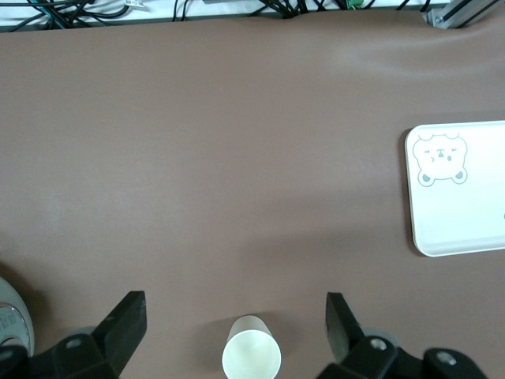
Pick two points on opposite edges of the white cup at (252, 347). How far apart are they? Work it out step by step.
Actual span ≈ 7.0 cm
Edges: (225, 347), (278, 347)
Span in the image = 278 - 225 = 53 px
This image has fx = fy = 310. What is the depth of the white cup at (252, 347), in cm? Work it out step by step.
Distance = focal length · actual span / span in the image = 310 · 7.0 / 53 = 40.9 cm
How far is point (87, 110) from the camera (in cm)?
46.4
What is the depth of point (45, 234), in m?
0.45
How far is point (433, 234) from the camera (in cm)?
51.6
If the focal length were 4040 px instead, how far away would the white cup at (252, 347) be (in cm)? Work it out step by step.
Distance = focal length · actual span / span in the image = 4040 · 7.0 / 53 = 533.6 cm
